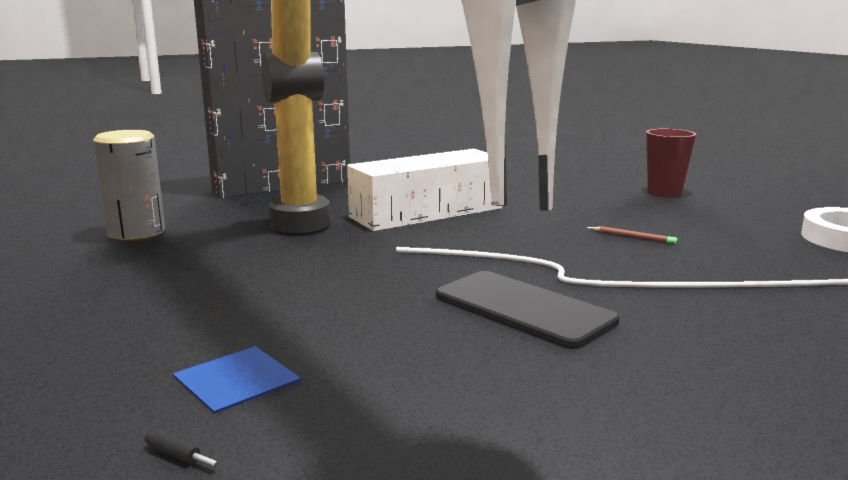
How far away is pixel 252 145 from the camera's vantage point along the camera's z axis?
1.04 m

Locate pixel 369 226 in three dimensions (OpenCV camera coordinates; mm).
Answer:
(-67, -17, 904)

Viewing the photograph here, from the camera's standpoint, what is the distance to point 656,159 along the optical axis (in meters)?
1.03

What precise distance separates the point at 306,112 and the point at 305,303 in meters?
0.27

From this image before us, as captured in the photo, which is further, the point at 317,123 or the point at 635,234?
the point at 317,123

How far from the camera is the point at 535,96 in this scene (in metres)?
0.42

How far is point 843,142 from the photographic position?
1.44 metres

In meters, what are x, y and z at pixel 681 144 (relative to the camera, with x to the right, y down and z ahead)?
(0.357, -0.132, 1.013)

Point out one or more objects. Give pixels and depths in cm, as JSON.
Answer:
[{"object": "plug", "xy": [177, 449], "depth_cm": 45.0}, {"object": "phone", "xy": [529, 308], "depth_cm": 65.5}]

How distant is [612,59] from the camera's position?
331.6 centimetres

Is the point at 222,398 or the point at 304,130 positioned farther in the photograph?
the point at 304,130

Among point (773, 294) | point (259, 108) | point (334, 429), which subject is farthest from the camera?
point (259, 108)

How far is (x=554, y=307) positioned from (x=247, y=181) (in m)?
0.56

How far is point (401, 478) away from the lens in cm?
43.7

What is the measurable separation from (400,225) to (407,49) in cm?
319.5

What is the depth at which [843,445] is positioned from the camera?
1.540 feet

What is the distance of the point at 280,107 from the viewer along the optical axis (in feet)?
2.79

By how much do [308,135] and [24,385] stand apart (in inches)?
16.85
